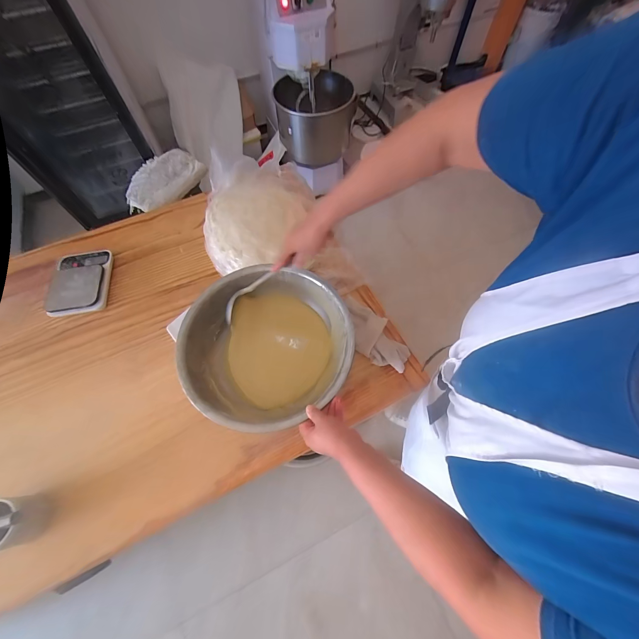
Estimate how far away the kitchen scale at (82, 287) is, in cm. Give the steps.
Endpoints: (48, 286), (109, 286)
Physical size: about 14.8 cm
Size in pixels = 109 - 48 = 61 px
Focal length: about 290 px
Distance from the camera = focal length * physical size / size in pixels = 290 * 14.8 / 61 = 70.4 cm
